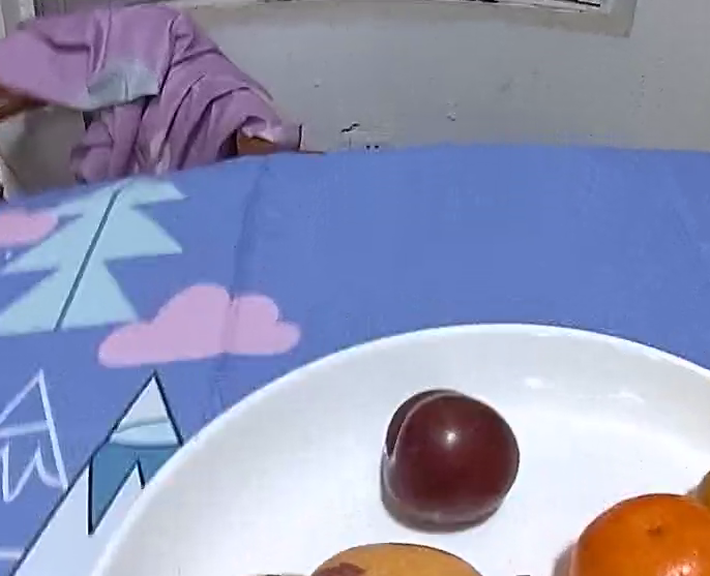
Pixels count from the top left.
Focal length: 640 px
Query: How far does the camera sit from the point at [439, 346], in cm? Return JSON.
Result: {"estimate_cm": 21.1}
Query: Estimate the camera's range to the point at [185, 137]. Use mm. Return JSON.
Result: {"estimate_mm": 797}
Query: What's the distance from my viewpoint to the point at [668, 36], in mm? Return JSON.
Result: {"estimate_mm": 1117}
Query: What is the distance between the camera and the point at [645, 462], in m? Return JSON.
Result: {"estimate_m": 0.197}
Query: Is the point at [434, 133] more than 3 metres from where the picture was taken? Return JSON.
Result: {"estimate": false}
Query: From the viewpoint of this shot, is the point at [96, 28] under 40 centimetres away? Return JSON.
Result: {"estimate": false}
